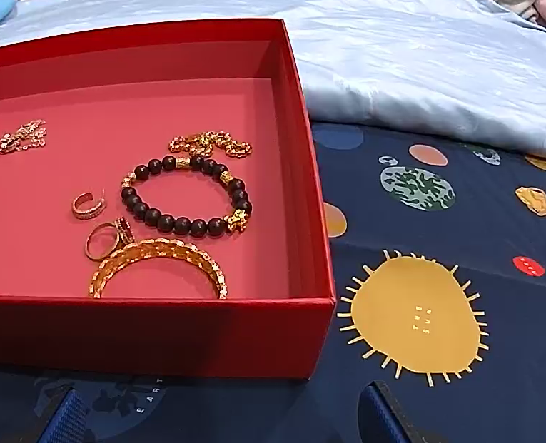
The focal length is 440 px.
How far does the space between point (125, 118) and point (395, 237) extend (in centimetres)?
18.7

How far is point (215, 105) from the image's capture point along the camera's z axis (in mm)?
293

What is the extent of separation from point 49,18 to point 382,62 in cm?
49.7

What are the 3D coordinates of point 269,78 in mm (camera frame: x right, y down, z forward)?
(-1, -107, 321)

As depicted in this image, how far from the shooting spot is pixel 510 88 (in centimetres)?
40.9

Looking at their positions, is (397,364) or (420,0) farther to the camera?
(420,0)

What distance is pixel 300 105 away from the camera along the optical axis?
0.674ft

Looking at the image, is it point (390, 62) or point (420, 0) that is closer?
point (390, 62)

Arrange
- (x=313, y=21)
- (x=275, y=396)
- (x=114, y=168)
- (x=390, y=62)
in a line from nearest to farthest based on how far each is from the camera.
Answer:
1. (x=275, y=396)
2. (x=114, y=168)
3. (x=390, y=62)
4. (x=313, y=21)

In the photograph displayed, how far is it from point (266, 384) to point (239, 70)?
0.240m

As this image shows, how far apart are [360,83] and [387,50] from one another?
14.9 centimetres

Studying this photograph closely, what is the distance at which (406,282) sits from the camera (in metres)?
0.198

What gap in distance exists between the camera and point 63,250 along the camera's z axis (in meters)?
0.194

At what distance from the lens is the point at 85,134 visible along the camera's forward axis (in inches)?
10.50

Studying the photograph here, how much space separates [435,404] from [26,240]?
201 mm

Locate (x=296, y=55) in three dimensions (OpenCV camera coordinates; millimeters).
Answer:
(24, -151, 383)

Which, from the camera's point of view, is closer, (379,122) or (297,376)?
(297,376)

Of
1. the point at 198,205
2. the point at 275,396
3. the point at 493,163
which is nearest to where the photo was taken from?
the point at 275,396

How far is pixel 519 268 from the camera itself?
217mm

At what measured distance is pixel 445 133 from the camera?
1.104 ft

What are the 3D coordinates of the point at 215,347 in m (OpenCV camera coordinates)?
(-0.018, 0.039, 0.134)

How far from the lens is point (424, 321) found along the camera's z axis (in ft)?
0.595

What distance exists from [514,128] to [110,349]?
0.348m
